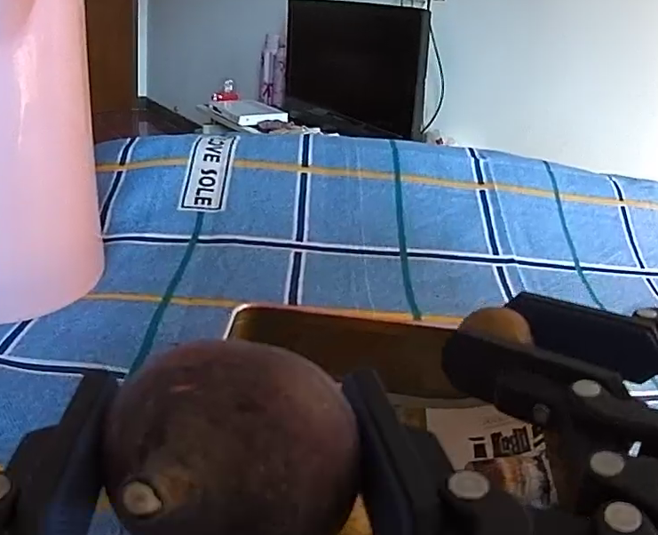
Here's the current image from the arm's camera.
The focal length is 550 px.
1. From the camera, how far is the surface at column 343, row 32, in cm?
The depth is 183.8 cm.
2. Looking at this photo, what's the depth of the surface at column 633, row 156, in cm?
126.3 cm from the camera.
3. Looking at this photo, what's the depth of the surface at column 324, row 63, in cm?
Maybe 196.7 cm.
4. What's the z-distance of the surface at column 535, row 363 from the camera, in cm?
Around 12.9 cm.
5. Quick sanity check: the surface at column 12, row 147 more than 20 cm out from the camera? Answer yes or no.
Yes
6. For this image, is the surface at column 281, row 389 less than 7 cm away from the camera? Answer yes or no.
No
